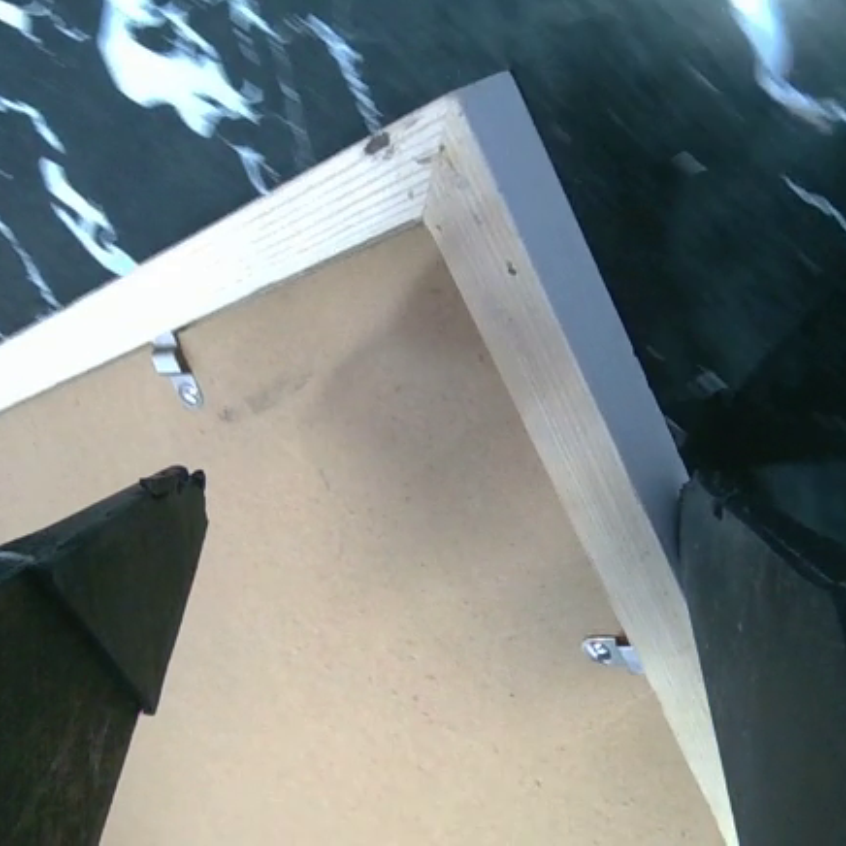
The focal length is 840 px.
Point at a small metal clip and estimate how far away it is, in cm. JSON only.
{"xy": [169, 356], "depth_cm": 20.7}
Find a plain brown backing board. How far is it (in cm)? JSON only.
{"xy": [392, 711], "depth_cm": 22.9}
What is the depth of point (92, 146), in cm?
19.3
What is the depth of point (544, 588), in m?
0.183
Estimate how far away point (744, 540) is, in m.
0.112
